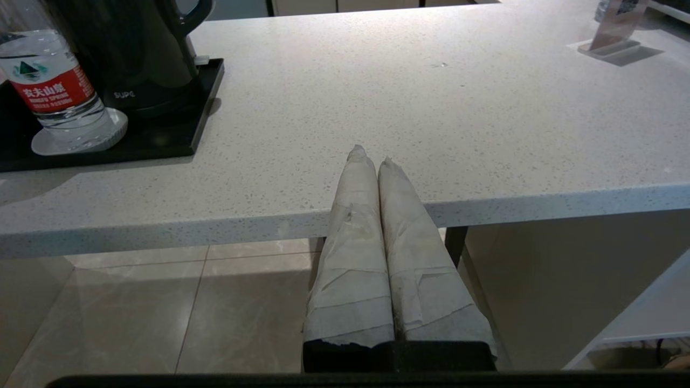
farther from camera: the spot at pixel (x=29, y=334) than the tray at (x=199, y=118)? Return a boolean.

True

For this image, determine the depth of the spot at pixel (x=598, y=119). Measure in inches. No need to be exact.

~16 inches

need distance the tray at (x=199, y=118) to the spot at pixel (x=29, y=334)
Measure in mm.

~1239 millimetres

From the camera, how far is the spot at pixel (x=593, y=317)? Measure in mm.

~617 millimetres

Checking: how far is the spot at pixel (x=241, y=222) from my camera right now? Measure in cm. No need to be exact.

~32 centimetres

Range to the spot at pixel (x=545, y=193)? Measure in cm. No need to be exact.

~33 centimetres

